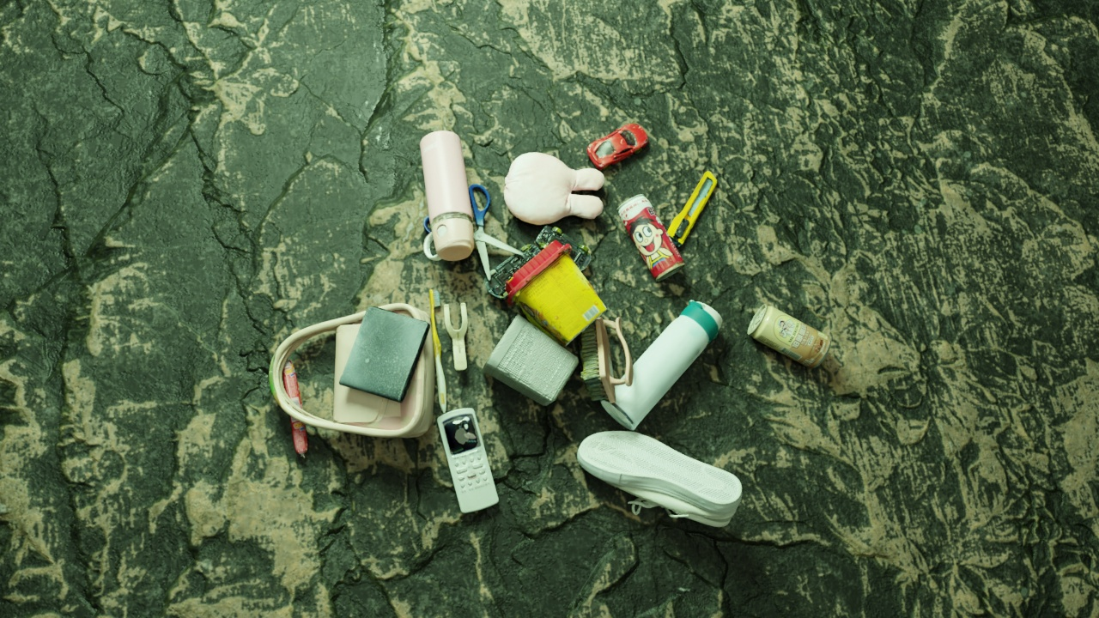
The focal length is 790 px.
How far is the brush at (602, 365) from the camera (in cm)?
117.1
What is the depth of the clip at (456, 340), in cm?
117.4
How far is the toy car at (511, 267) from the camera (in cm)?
122.3
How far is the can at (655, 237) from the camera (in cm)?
124.7
